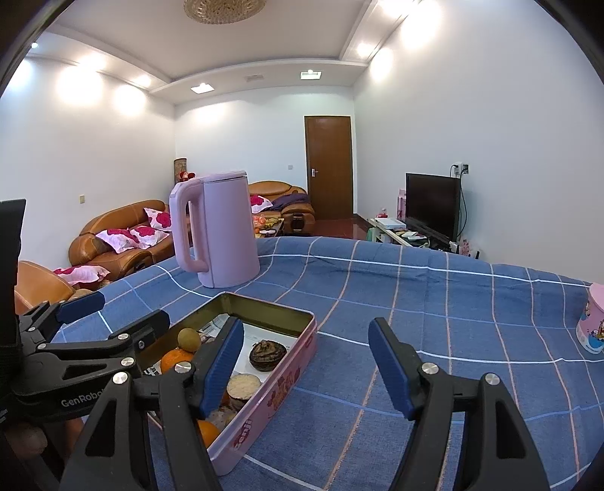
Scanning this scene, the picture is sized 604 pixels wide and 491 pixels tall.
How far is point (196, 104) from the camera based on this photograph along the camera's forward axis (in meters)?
3.459

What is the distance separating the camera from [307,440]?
15.3 centimetres

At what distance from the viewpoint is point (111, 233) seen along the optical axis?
66.89 inches

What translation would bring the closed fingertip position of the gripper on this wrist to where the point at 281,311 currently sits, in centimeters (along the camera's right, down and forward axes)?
(-3.0, 2.7, 15.3)

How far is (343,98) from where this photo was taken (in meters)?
3.614

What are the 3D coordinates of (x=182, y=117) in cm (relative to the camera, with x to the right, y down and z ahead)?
(-243.6, -283.8, 351.7)

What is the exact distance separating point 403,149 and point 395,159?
0.238 m

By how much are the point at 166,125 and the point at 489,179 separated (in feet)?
15.883

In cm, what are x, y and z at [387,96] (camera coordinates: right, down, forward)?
(104.2, -204.7, 223.3)

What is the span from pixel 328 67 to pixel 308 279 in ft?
12.894

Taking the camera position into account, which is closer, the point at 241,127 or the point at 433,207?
the point at 433,207

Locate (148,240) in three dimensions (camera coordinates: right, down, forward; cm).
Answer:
(-165.8, -20.7, 205.2)

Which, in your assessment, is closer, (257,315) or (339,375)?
(339,375)

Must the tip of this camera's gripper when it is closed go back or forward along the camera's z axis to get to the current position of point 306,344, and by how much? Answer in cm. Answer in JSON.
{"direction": "forward", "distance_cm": 10.1}

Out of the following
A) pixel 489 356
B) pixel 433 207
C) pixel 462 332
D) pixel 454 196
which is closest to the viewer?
pixel 489 356

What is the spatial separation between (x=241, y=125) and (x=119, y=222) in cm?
283.4

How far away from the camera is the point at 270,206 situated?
3412 mm

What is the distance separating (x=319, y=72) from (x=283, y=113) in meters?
1.062

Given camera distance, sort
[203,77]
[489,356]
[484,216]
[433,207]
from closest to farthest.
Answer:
[489,356], [484,216], [433,207], [203,77]

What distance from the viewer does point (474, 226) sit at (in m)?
1.270

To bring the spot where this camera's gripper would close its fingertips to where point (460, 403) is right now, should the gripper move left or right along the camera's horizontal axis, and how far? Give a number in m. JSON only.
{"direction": "right", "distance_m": 0.056}

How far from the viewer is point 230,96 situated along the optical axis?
347.8cm

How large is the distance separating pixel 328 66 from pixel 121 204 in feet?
12.216

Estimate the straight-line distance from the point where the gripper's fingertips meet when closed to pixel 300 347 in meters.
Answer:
0.103

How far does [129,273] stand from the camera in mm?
1540

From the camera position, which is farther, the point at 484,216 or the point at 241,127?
the point at 241,127

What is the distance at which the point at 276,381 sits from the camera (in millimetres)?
180
